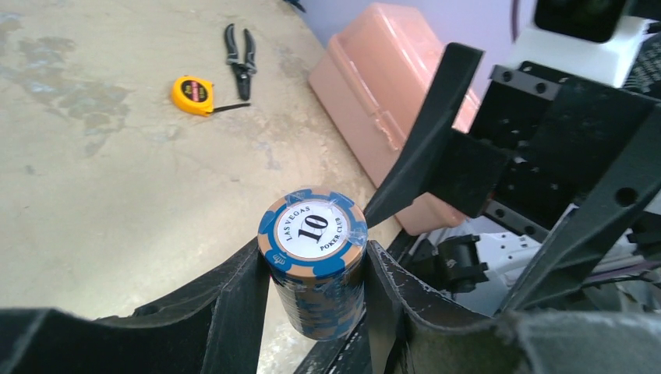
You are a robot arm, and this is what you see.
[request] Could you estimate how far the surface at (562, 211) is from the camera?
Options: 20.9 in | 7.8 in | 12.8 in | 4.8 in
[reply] 7.8 in
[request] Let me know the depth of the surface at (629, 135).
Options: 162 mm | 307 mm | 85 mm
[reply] 162 mm
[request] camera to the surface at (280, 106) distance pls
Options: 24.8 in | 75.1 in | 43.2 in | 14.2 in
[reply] 24.8 in
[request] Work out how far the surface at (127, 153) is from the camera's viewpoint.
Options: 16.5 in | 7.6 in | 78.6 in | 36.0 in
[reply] 16.5 in
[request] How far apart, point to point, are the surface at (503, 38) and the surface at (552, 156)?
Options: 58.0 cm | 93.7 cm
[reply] 58.0 cm
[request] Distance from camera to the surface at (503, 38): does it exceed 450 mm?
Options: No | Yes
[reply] Yes
